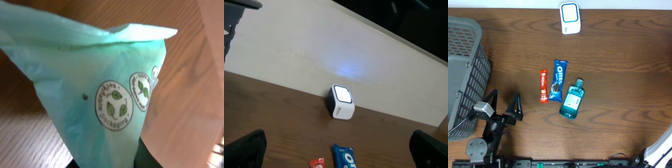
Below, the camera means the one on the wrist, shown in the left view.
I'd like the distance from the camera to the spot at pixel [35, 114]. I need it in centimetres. 12.2 cm
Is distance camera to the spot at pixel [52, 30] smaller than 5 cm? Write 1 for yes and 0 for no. 0
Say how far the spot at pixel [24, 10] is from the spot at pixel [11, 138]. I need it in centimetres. 9.4 cm
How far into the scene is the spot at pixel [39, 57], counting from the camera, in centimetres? 10.2 cm
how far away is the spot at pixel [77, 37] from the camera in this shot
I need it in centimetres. 11.8 cm
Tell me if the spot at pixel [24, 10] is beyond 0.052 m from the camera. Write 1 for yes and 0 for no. 1
